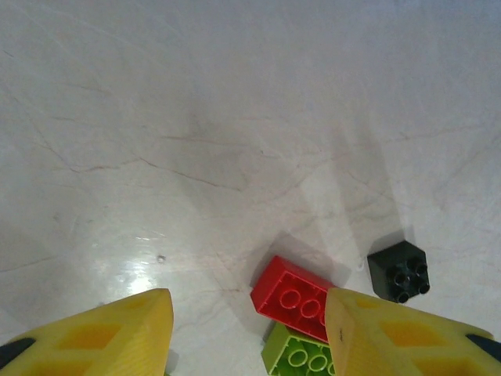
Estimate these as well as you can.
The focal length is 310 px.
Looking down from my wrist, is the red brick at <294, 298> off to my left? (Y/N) N
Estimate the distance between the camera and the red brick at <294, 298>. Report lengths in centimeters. approximately 18.6 centimetres
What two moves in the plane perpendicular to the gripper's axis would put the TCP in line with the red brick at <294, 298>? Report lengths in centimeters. 2.9 centimetres to the right, then 6.9 centimetres down
